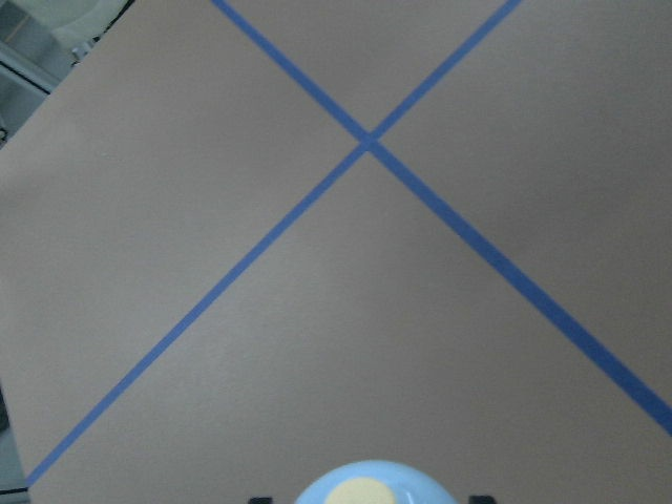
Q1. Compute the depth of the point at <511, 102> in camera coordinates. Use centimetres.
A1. Close to 33.5 centimetres.

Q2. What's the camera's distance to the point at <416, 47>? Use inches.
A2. About 15.1 inches from the camera.

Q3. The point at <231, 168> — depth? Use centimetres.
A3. 43.2 centimetres, roughly.

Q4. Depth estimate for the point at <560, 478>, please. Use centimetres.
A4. 25.8 centimetres from the camera.

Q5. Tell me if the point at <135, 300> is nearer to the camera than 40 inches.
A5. yes

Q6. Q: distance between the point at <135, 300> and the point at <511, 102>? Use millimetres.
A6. About 347 millimetres apart.

